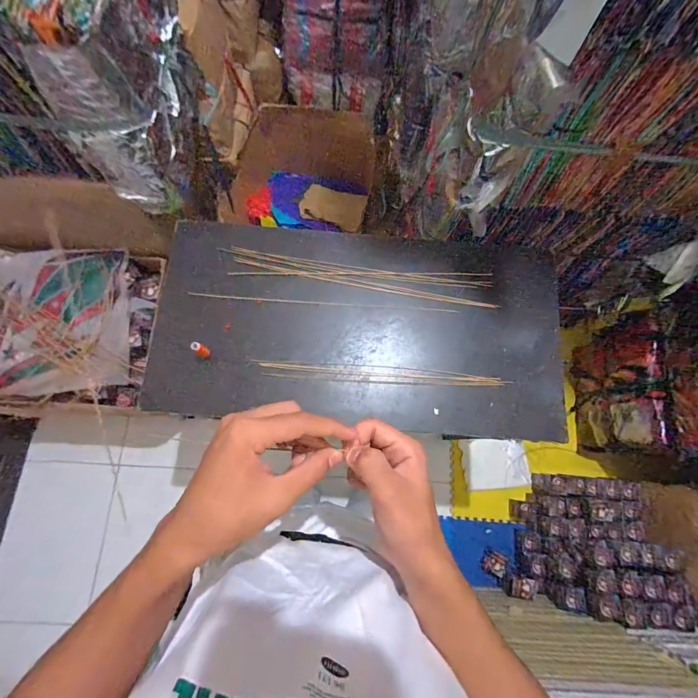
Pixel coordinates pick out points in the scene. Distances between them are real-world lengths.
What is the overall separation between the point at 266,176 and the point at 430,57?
0.656m

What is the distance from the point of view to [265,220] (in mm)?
1388

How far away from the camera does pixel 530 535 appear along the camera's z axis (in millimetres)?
1236

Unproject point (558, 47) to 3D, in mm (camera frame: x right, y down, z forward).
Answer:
(266, -382, 467)

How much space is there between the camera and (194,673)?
8.50 inches

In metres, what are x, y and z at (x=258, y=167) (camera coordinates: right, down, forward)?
(-0.324, -0.646, 1.311)

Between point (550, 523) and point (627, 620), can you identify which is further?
point (550, 523)

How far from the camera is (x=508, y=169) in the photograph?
73.3 cm

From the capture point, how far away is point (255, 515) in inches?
10.38

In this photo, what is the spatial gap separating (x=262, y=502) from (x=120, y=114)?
72.5 cm

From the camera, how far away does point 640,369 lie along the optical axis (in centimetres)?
111.1

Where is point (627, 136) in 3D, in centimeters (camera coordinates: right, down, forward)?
(49.3, -37.5, 65.0)

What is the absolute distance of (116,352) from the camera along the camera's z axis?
0.981 metres

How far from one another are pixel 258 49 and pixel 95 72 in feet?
3.468

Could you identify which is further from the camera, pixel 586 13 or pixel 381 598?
pixel 586 13

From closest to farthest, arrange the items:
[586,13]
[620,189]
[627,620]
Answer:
[586,13], [620,189], [627,620]

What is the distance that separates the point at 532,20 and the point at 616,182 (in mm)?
427

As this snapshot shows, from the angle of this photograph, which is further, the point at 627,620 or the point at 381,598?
the point at 627,620

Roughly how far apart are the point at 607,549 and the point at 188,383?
4.025 feet

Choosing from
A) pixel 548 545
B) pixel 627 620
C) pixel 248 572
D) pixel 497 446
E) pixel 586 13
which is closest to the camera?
pixel 248 572

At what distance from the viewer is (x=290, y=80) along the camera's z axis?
1.376 metres

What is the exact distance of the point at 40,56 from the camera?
1.731ft

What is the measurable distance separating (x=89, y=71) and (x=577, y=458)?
169.2cm
